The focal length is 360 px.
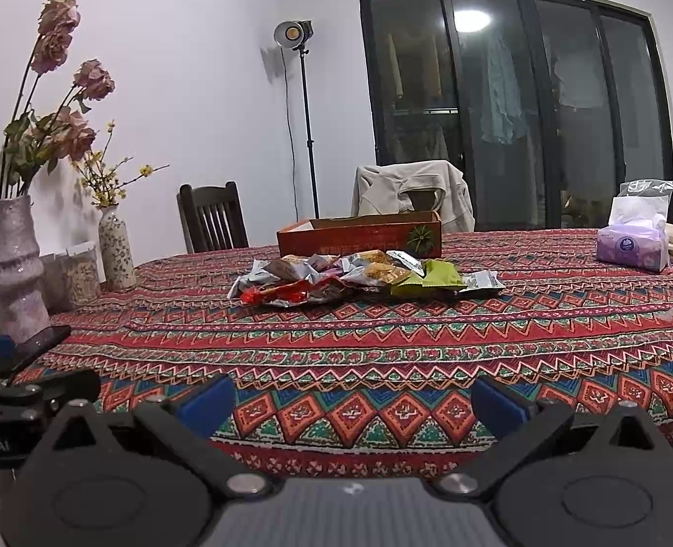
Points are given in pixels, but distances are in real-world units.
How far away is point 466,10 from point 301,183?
167.3 centimetres

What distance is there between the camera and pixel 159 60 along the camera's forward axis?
3.221ft

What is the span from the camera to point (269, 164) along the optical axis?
6.106ft

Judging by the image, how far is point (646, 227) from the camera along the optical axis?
46.0 centimetres

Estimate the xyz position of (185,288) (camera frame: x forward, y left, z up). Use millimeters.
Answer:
(644, 285, -26)

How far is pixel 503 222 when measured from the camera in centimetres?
223.6

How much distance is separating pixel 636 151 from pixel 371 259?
265.8cm

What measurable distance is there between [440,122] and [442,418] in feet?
7.587

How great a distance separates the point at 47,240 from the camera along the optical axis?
2.004ft

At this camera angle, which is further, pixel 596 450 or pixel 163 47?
pixel 163 47

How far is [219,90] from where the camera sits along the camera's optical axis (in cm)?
139.8

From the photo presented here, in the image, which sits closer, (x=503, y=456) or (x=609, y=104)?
(x=503, y=456)

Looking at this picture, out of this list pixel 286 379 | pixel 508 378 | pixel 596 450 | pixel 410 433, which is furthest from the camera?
pixel 286 379

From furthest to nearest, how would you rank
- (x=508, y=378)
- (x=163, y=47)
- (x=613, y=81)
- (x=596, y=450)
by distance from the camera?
(x=613, y=81)
(x=163, y=47)
(x=508, y=378)
(x=596, y=450)

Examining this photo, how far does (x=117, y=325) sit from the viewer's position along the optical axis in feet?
1.554

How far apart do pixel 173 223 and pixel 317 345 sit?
0.955 m

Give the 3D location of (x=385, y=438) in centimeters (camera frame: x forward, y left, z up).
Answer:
(21.0, -3.0, -10.3)

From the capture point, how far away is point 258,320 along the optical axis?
0.441 metres

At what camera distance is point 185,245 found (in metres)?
1.182

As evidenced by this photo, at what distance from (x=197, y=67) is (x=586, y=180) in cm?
240.3

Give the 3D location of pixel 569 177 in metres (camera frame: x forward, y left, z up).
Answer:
(2.026, -1.560, 0.678)

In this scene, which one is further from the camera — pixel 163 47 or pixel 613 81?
pixel 613 81

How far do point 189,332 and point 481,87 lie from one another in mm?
2357
